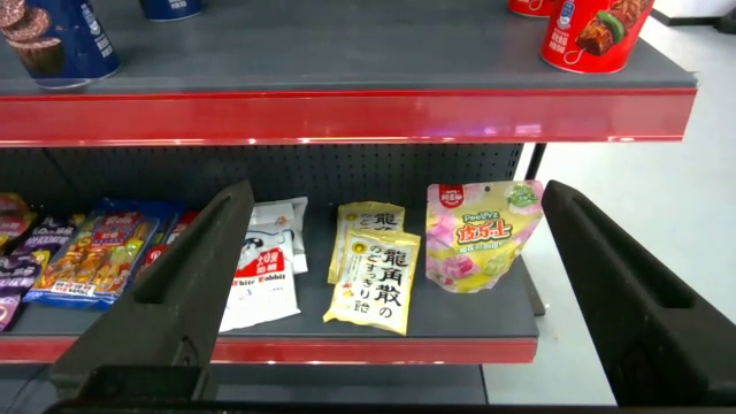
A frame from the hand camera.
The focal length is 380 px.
Query: quick q: the pink-green pouch at pixel [483, 230] under 10 inches from the cam? (yes/no)
Result: No.
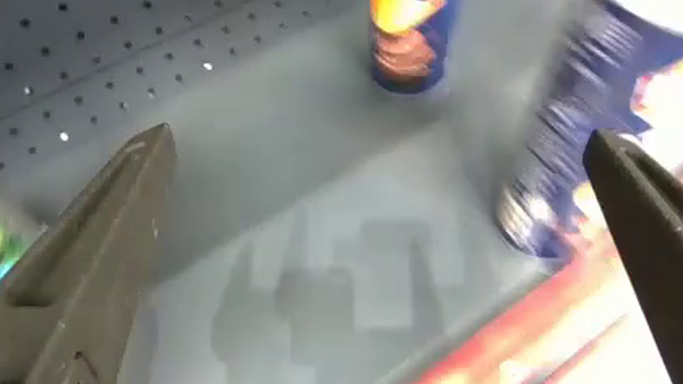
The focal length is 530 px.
Query: quick q: the point at [596, 80] under 18 inches from the cam? (yes/no)
Result: Yes.
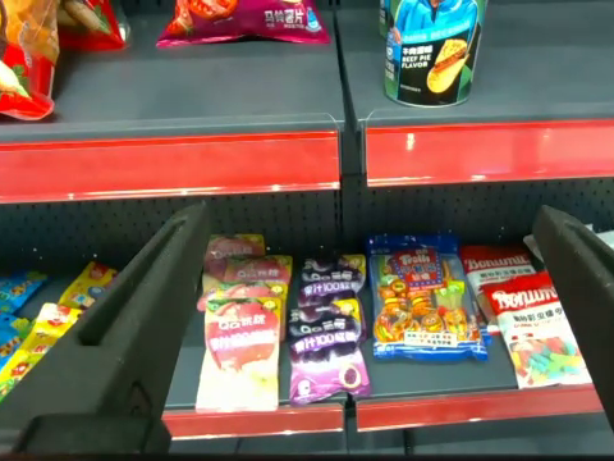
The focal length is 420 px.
Query: quick q: the yellow-lidded can at pixel [432, 58] under 5 inches from the cam? (yes/no)
Result: No.
